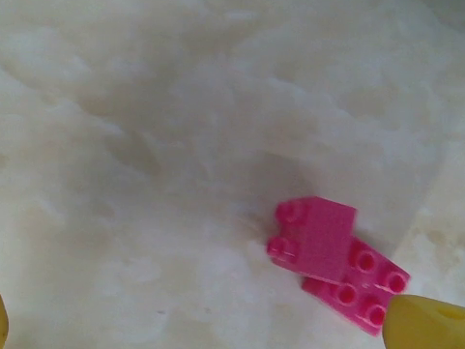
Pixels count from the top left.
Input: Along the approach direction, how far is the pink lego @ (373, 279) past the fingertips?
Output: about 5.7 centimeters
Input: What's the lateral misalignment of the pink lego @ (373, 279) relative to the jaws?
Output: 7.7 centimeters to the right
